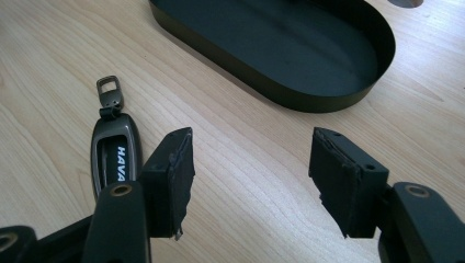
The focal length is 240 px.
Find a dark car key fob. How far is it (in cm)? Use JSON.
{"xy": [115, 148], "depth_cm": 19.7}
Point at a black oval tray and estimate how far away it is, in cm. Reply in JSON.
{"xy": [307, 49], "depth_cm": 26.5}
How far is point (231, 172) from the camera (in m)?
0.206
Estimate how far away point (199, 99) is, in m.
0.238
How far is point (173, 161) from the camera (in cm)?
7.5
